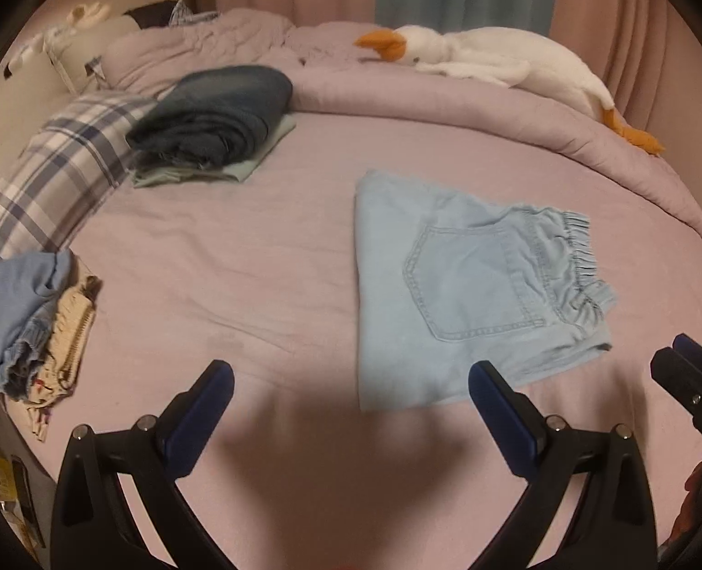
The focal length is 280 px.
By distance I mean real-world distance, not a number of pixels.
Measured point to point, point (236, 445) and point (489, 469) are 6.9 inches apart.
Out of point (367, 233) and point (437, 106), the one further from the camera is point (437, 106).
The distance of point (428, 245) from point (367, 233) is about 2.0 inches.
